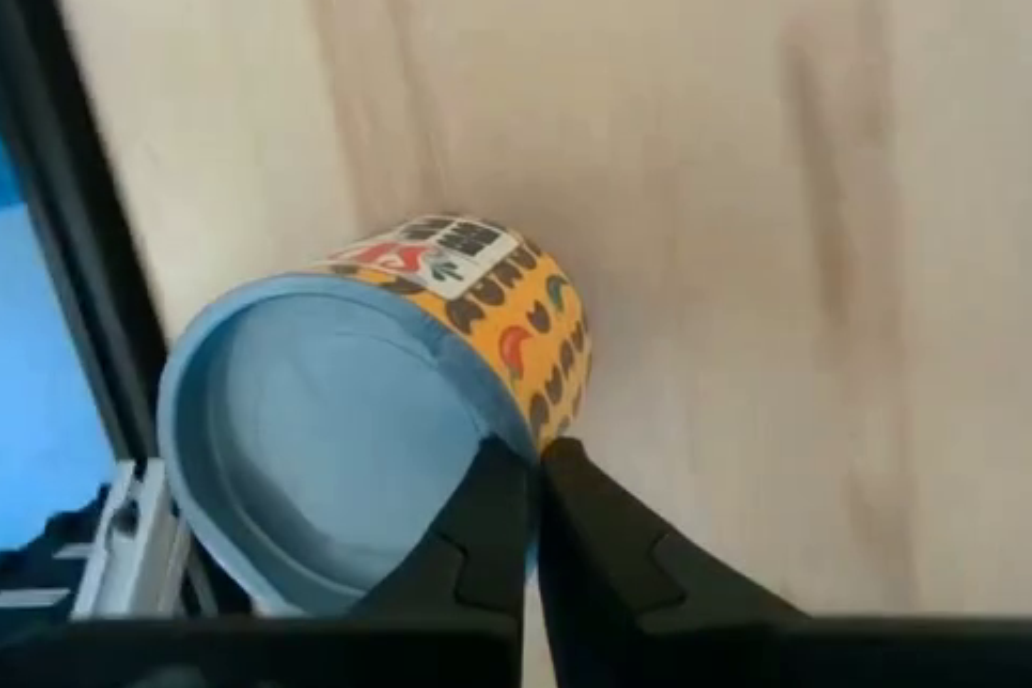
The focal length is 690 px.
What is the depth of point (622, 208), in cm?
15.3
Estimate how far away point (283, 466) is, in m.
0.118
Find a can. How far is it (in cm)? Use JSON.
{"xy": [394, 353], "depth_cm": 10.7}
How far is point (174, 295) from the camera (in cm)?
19.2
